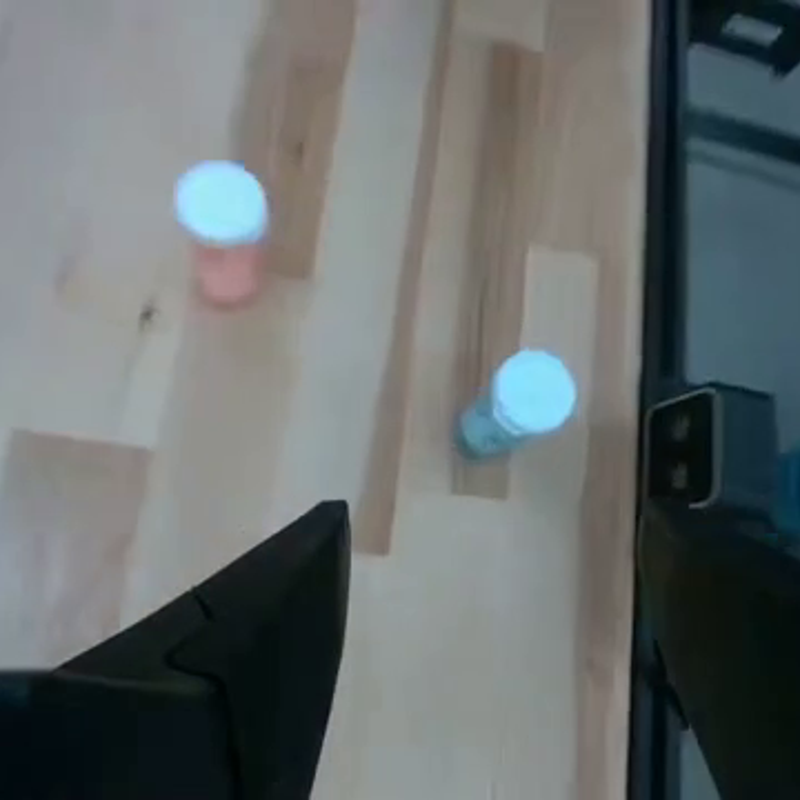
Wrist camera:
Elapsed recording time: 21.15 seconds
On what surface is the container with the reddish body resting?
It is resting on a wooden surface made of light and darker planks.

Work out how far the gripper fingertips are from the blue bottle near 523,401. Round it.
My estimate: 12cm.

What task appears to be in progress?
The gripper appears to be positioned to pick up a small capped container.

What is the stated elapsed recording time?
21.15 seconds

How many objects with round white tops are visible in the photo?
There are two objects with round white tops.

